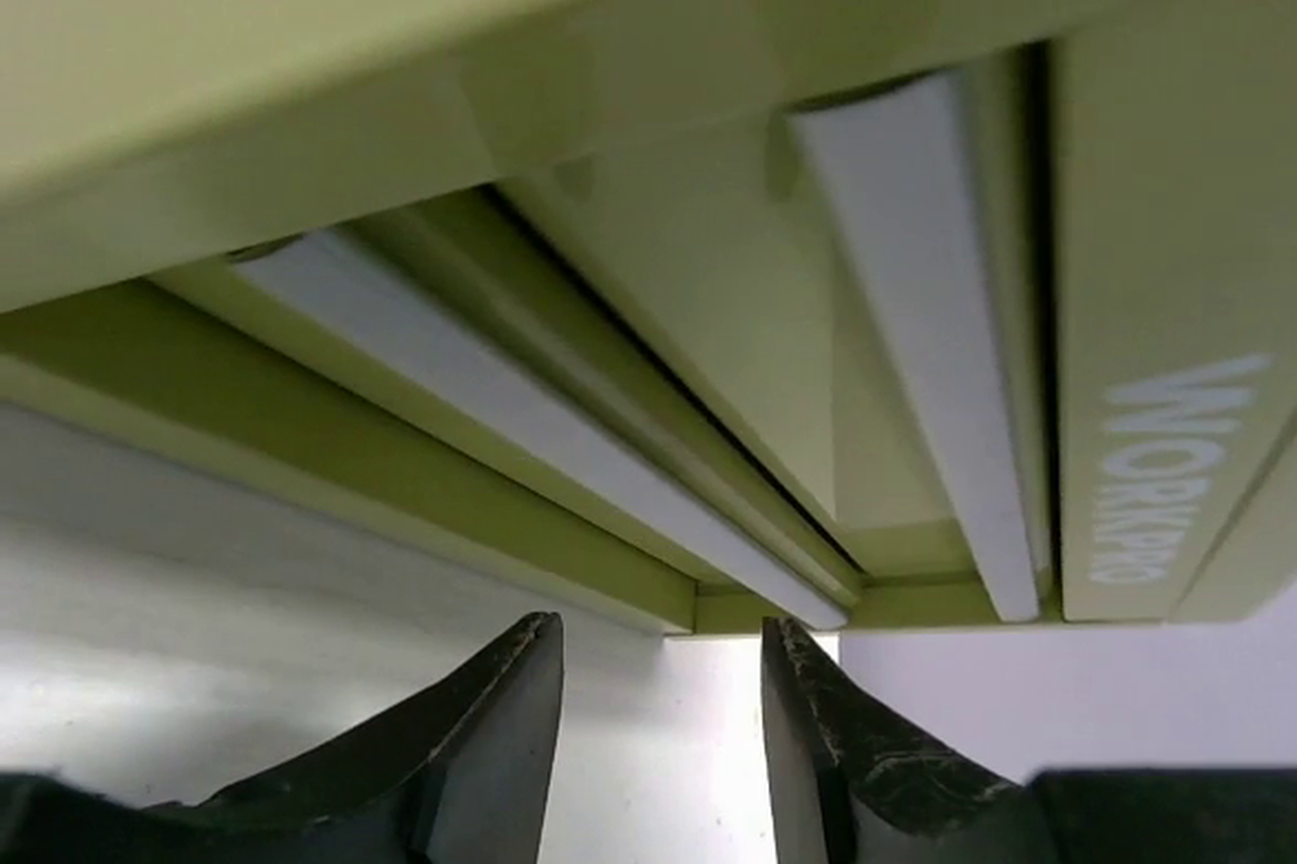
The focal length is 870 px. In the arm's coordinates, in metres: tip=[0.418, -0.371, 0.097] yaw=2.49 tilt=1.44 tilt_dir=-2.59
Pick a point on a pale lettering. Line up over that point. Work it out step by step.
Pale lettering: pixel (1165, 471)
Going straight down, the gripper lands at: (295, 656)
Offset right in the picture ≈ 0.014 m
Offset up in the picture ≈ 0.023 m
Picture right, in the arm's axes = (cos(yaw), sin(yaw)) = (cos(2.49), sin(2.49)) = (-0.795, 0.606)
Picture up, in the arm's axes = (-sin(yaw), cos(yaw)) = (-0.606, -0.795)
Move = offset right × picture right + offset up × picture up = 0.014 × (-0.795, 0.606) + 0.023 × (-0.606, -0.795) = (-0.025, -0.010) m
New position = tip + move = (0.418, -0.371) + (-0.025, -0.010) = (0.393, -0.381) m
Length of the move = √((-0.025)² + (-0.010)²) = 0.027 m
Already lined up (within 0.02 m)? 0.027 ≥ 0.02, so no
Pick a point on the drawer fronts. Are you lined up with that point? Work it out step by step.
Drawer fronts: pixel (666, 264)
Going straight down, the gripper lands at: (295, 656)
Offset right in the picture ≈ -0.047 m, after correcting for the viewing angle (in raw pixels, the point is right of the landing spot)
Offset up in the picture ≈ 0.038 m
Picture right, in the arm's axes = (cos(yaw), sin(yaw)) = (cos(2.49), sin(2.49)) = (-0.795, 0.606)
Picture up, in the arm's axes = (-sin(yaw), cos(yaw)) = (-0.606, -0.795)
Move = offset right × picture right + offset up × picture up = -0.047 × (-0.795, 0.606) + 0.038 × (-0.606, -0.795) = (0.014, -0.059) m
New position = tip + move = (0.418, -0.371) + (0.014, -0.059) = (0.432, -0.430) m
Length of the move = √(0.014² + (-0.059)²) = 0.061 m
Lined up (within 0.02 m)? 0.061 ≥ 0.02, so no
